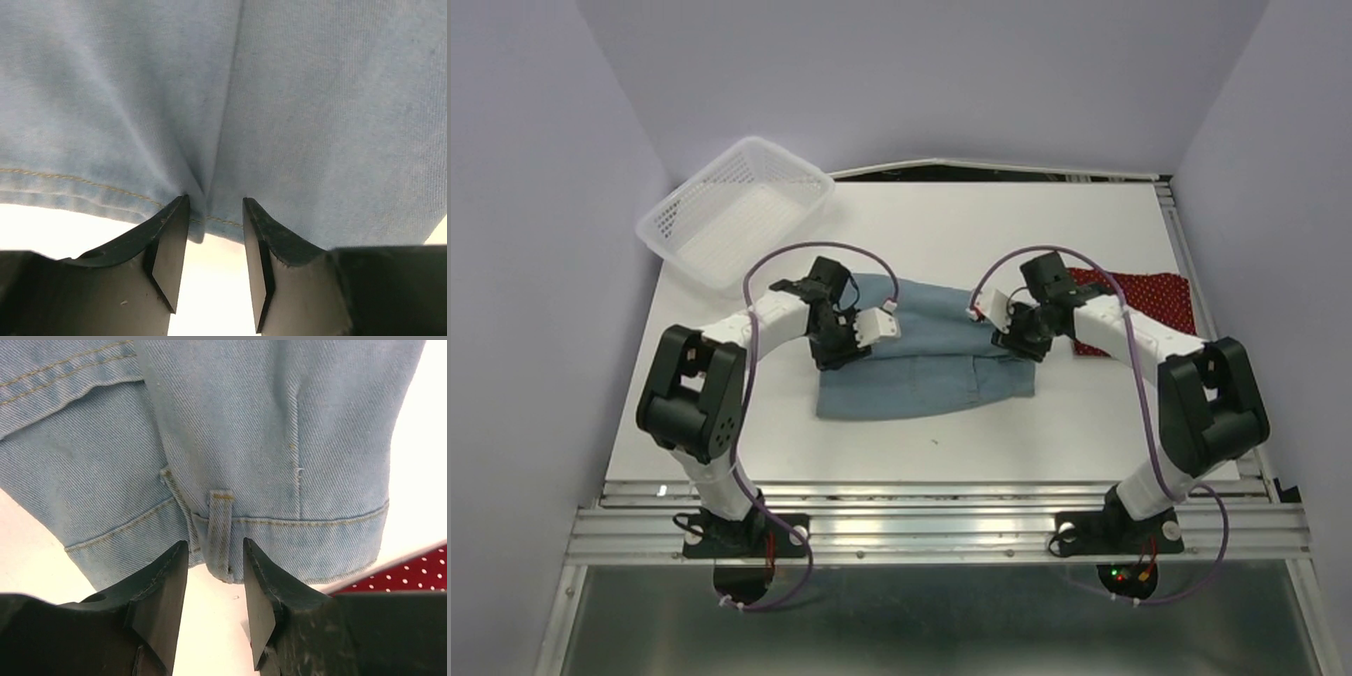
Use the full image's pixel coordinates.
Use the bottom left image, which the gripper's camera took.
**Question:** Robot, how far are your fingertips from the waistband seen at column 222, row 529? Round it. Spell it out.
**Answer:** one centimetre

